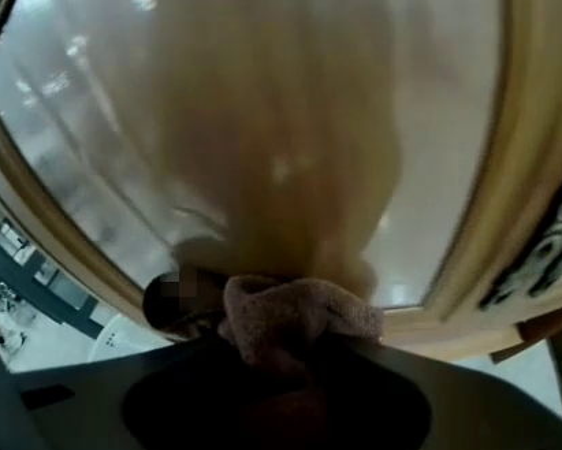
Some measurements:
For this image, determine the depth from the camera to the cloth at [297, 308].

77 mm

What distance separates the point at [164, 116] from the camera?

51 mm

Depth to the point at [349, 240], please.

78 mm

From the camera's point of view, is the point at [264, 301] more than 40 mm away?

yes

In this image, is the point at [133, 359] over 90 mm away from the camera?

no

